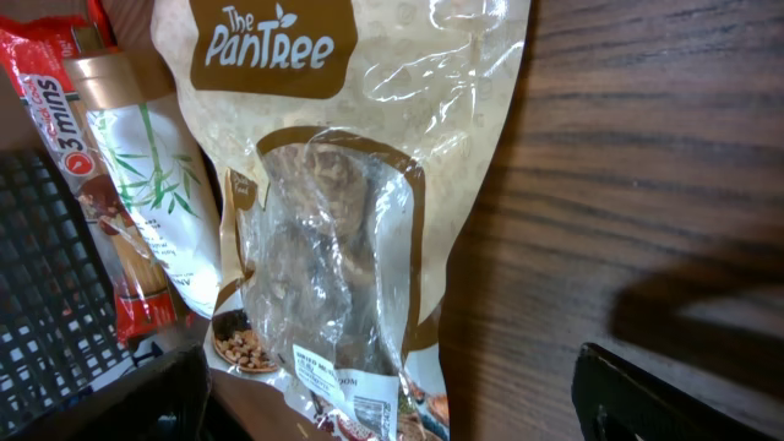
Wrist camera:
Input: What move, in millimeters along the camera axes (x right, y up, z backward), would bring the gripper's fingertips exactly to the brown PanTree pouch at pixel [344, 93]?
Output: (-12, 69, -15)
